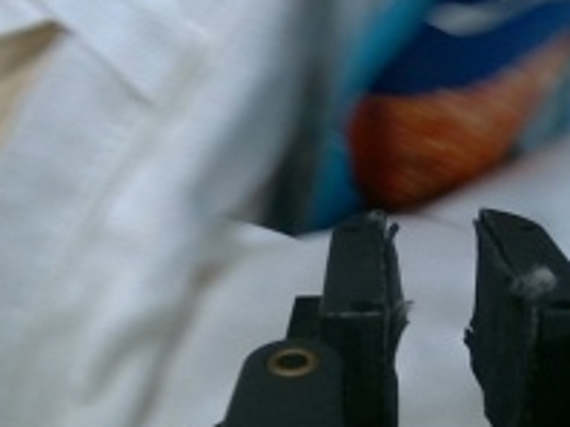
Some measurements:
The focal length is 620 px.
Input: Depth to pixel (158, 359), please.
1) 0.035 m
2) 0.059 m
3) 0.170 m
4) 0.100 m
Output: 3
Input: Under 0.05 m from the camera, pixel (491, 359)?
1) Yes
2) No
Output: 2
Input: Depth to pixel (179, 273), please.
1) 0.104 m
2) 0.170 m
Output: 2
